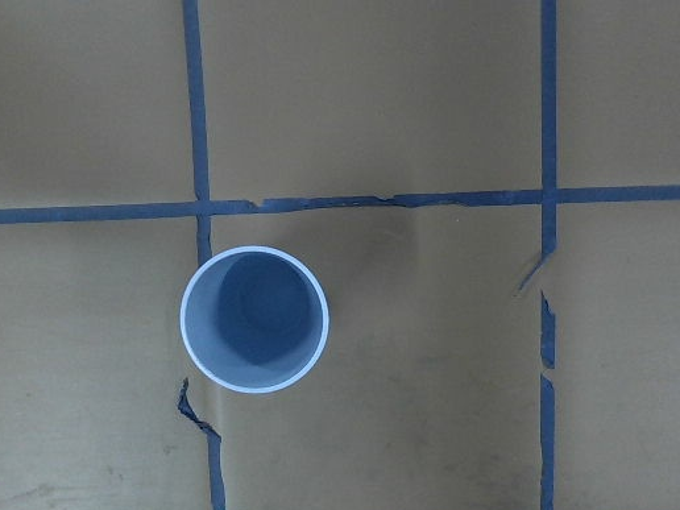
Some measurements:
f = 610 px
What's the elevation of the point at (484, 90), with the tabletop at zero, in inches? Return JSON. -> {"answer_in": 0.0}
